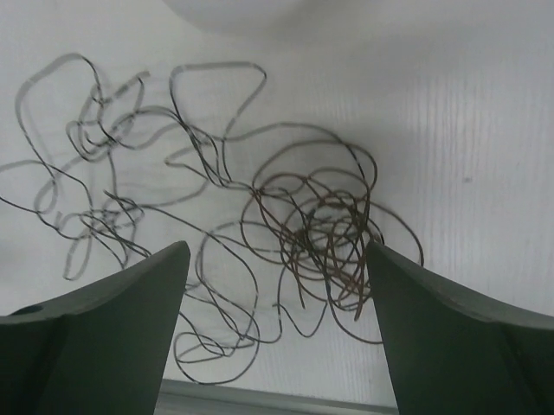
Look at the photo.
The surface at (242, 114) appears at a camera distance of 23 cm.
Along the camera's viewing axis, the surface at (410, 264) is 11 cm out.
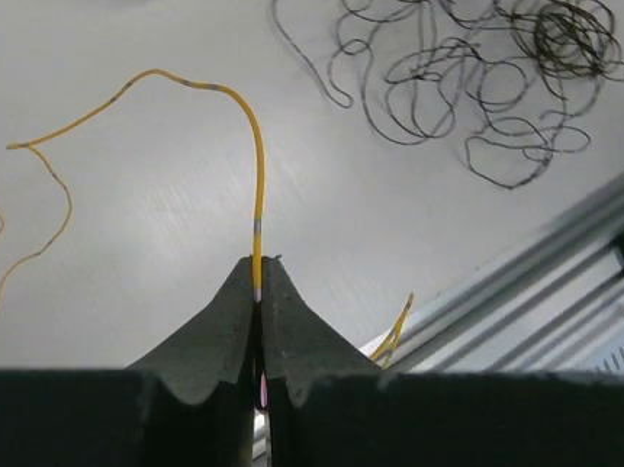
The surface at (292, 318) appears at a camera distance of 10 cm.
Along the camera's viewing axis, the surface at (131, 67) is 41 cm out.
